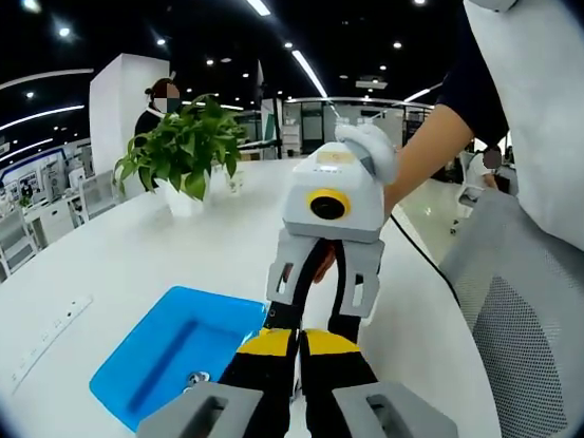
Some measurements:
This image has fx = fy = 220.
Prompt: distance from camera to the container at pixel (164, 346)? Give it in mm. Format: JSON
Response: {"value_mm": 187}

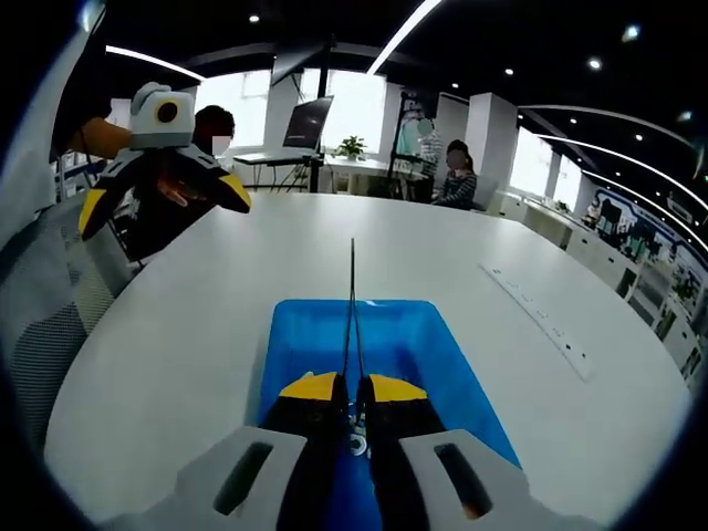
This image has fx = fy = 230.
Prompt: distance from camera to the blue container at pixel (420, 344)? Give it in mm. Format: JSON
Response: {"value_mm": 179}

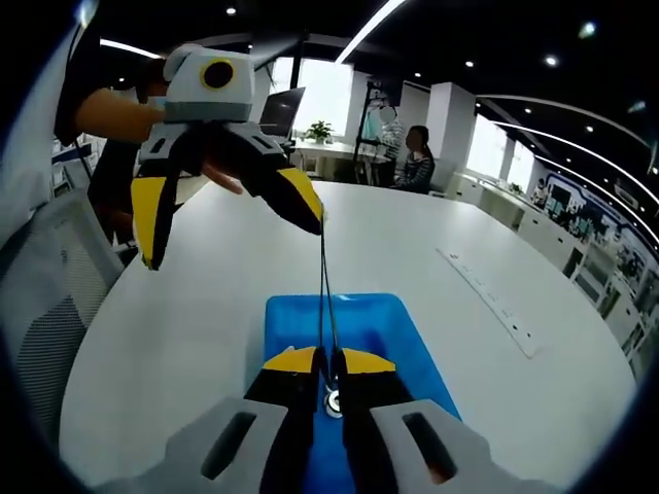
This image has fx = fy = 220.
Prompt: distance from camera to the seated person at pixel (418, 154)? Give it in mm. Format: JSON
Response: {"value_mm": 1851}

